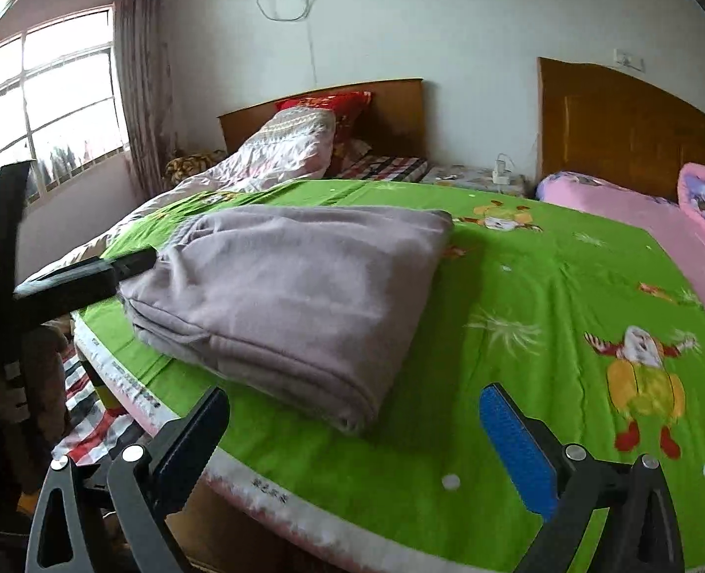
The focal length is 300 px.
Prompt: how far away is the spot at pixel (372, 331) from the camera in this shot
Use a full sentence.
Response: From the lens, the spot at pixel (372, 331) is about 0.185 metres away.

Prompt: For this image, determine the depth of the spot at pixel (457, 551). Use a full sentence.
Response: The distance from the camera to the spot at pixel (457, 551) is 0.096 metres.

Prompt: From where this photo was taken, how far away is the spot at pixel (536, 287)? Use a full sentence.
Response: The z-distance from the camera to the spot at pixel (536, 287) is 0.258 metres.

Prompt: For this image, determine the depth of the spot at pixel (482, 201). Use a full sentence.
Response: Judging by eye, the spot at pixel (482, 201) is 0.472 metres from the camera.

Prompt: Compute the depth of the spot at pixel (483, 152) in camera coordinates. Use a full sentence.
Response: The spot at pixel (483, 152) has a depth from the camera of 1.398 metres.

Prompt: The spot at pixel (611, 274) vs the spot at pixel (392, 44): is the first one farther from the camera?
Response: No.

